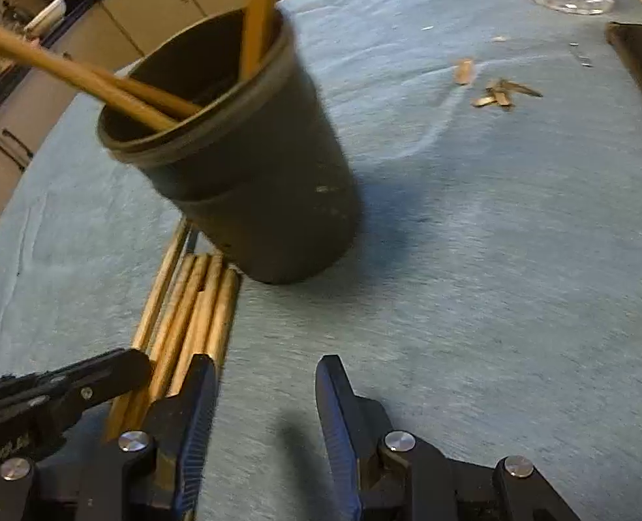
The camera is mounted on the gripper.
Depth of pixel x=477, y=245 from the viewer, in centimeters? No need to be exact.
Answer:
16
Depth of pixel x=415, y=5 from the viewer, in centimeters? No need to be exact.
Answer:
28
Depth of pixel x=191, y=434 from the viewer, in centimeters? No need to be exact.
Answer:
8
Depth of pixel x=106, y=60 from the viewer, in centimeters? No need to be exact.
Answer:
121
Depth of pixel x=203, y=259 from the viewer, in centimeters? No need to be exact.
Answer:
20
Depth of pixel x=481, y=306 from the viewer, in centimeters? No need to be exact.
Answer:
15
